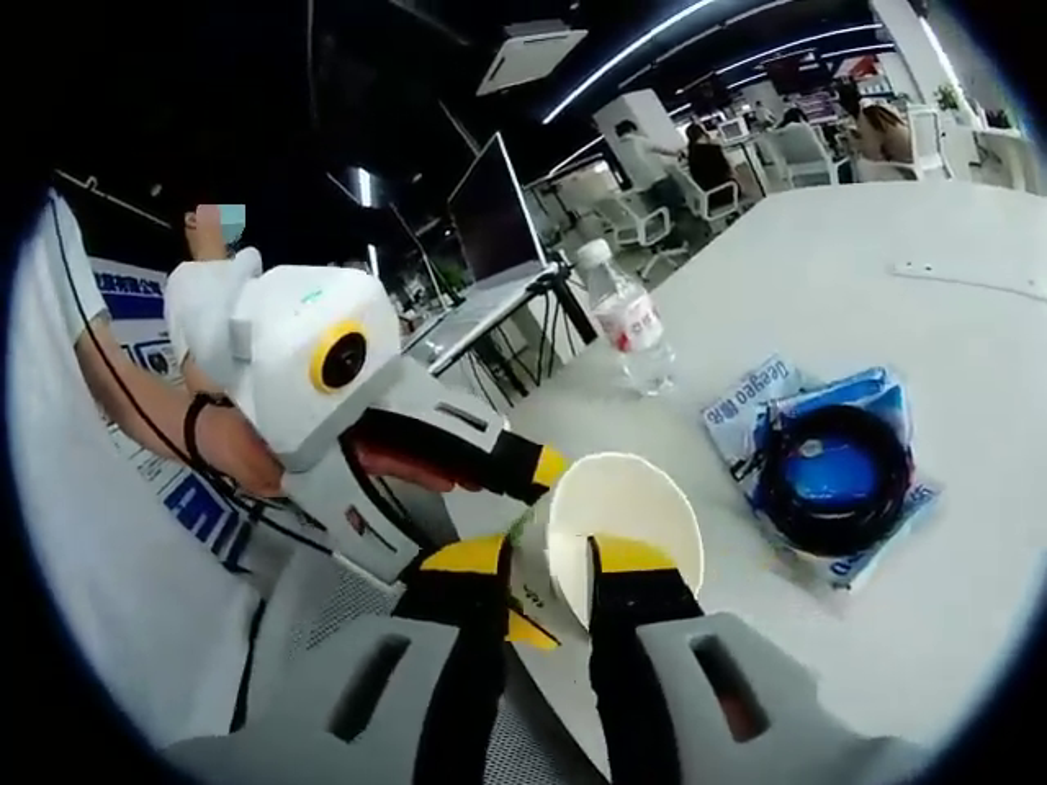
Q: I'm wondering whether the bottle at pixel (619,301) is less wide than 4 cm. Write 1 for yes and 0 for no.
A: 0
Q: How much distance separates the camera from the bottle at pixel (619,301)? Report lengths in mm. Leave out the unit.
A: 319
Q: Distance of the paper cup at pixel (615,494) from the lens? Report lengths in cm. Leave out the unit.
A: 12
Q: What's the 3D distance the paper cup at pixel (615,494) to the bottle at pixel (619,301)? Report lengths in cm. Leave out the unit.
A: 24
